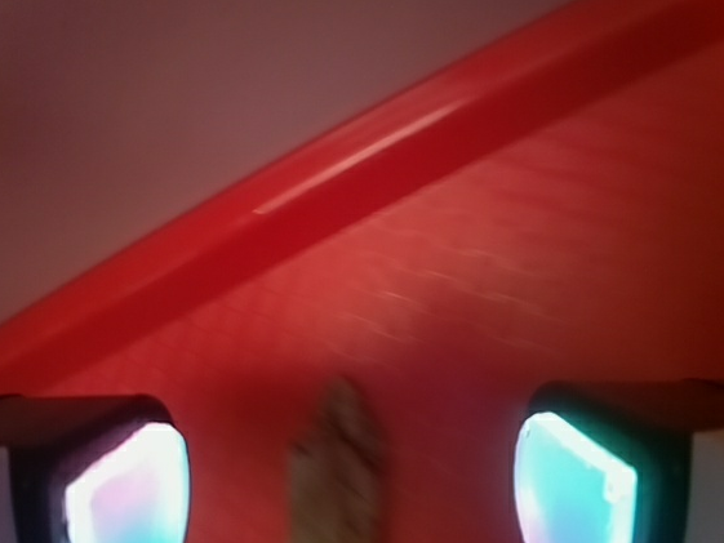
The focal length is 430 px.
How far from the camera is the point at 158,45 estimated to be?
0.14m

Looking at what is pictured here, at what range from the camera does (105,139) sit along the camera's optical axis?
137 millimetres

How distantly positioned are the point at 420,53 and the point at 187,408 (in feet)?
0.41

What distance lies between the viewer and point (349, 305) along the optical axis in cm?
12.1

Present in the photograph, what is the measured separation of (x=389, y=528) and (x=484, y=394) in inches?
1.77

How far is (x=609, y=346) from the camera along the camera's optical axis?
0.11 metres

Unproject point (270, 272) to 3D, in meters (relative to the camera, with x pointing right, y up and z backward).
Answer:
(-0.027, 0.000, -0.126)

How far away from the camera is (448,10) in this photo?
0.12m

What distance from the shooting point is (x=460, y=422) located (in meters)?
0.11

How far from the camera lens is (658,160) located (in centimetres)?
11.1

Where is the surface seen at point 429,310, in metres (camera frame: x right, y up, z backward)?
(0.018, -0.011, -0.117)

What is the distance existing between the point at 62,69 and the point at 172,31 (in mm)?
48

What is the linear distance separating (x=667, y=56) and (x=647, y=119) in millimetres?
19

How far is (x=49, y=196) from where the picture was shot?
13.9 cm

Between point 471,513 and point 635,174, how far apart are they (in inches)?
3.89

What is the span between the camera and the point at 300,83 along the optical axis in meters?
0.13

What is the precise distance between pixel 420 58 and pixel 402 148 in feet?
0.09

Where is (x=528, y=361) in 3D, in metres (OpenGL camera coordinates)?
(0.043, -0.023, -0.112)
